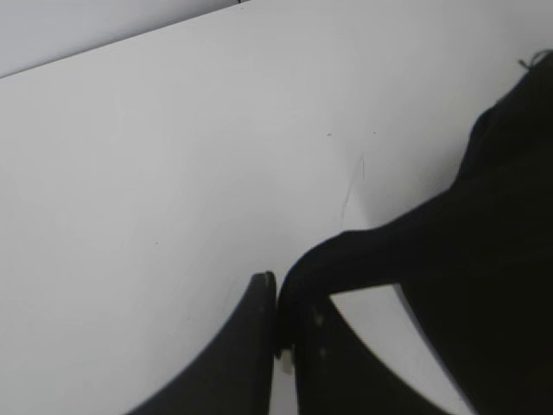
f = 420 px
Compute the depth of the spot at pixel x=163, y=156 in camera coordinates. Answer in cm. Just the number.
31.2

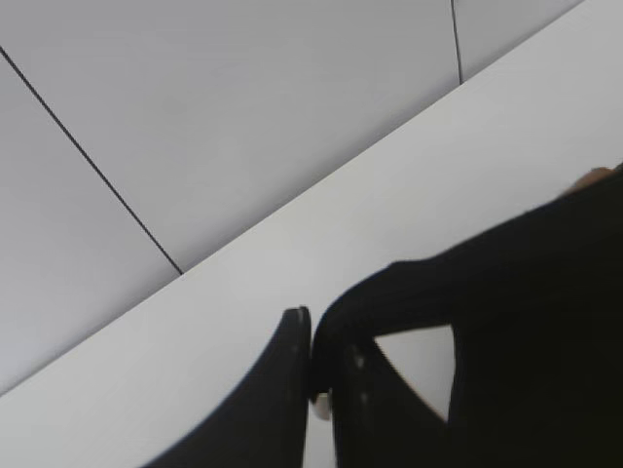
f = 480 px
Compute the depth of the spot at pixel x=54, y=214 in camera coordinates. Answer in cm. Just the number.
40.6

